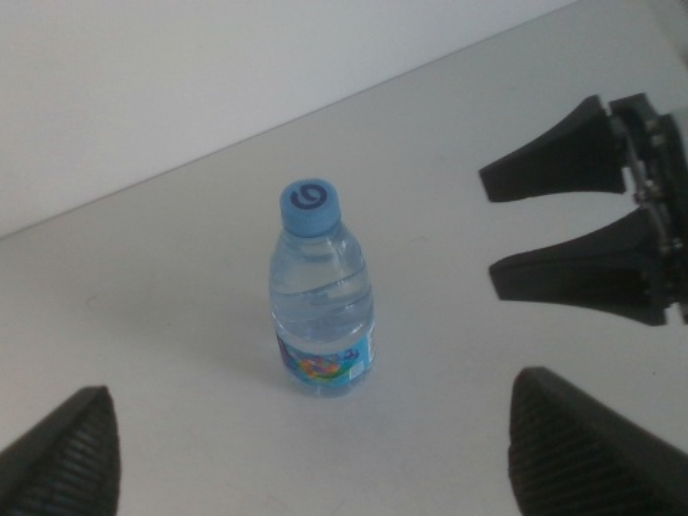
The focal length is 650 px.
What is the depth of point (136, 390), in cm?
46.9
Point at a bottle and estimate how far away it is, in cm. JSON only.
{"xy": [320, 293], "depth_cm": 36.6}
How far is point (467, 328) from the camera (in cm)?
47.0
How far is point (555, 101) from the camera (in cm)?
63.4
